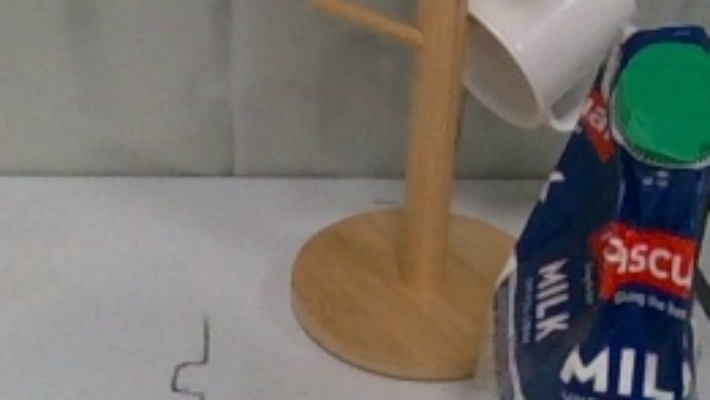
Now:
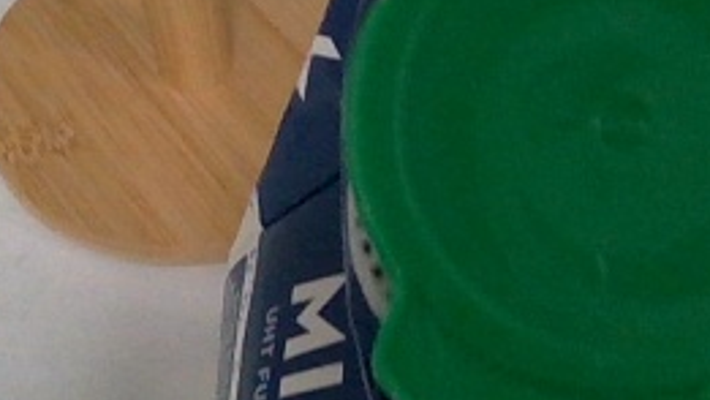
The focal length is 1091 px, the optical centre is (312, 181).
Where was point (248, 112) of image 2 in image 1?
[456, 305]
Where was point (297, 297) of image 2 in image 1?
[542, 268]
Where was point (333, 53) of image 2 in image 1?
[560, 175]
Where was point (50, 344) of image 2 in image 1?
out of view
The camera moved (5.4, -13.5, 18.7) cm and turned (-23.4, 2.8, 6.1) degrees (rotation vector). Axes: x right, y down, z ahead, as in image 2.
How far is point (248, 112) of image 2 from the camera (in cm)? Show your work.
Match in image 1: (456, 305)
Lens distortion: small
Without the rotation = (456, 305) rotated by (23.4, -2.8, -6.1) degrees = (394, -164)
Parallax in y = -164 - 112 = -276 px
Pixels from centre = -164 - 181 = -345 px
Depth = (focal length × move down - pixels from centre × move ahead) / parallax = (1091 × (-13.5) - (-345) × 18.7) / (-276) = (-14728.5 - (-6451.5)) / (-276) = -8277 / (-276) = 30.0 cm
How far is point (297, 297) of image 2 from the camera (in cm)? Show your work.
Match in image 1: (542, 268)
Lens distortion: small
Without the rotation = (542, 268) rotated by (23.4, -2.8, -6.1) degrees = (481, -213)
Parallax in y = -213 - 297 = -510 px
Pixels from centre = -213 - 181 = -394 px
Depth = (focal length × move down - pixels from centre × move ahead) / parallax = (1091 × (-13.5) - (-394) × 18.7) / (-510) = (-14728.5 - (-7367.8)) / (-510) = -7360.7 / (-510) = 14.4 cm
